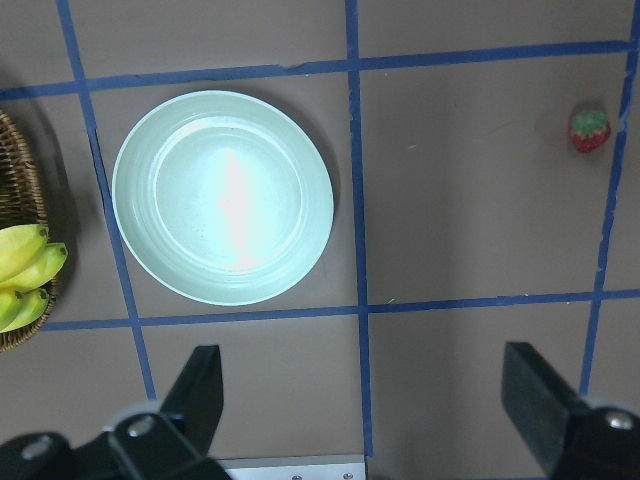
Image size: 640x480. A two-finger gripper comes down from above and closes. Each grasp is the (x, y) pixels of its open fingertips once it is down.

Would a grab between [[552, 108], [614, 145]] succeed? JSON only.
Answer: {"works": true}

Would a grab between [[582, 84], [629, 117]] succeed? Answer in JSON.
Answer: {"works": false, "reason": "misses"}

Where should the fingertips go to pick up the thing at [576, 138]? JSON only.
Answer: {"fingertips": [[569, 161], [595, 96]]}

